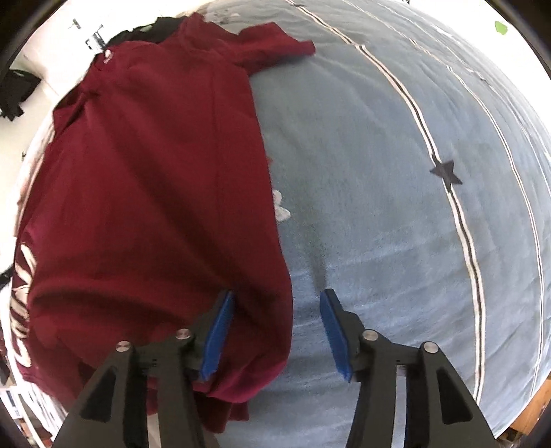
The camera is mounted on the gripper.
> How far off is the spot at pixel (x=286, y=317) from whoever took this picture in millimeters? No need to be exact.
about 114 millimeters
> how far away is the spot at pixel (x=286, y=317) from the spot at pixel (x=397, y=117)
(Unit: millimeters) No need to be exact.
about 185 millimeters
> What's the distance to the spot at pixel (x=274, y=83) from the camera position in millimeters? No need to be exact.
about 164 millimeters
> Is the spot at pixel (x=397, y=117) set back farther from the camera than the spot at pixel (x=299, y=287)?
yes
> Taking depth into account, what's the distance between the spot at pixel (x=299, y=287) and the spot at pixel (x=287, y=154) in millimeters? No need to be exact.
about 91 millimeters
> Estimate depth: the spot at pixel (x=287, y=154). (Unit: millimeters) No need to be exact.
about 141 millimeters
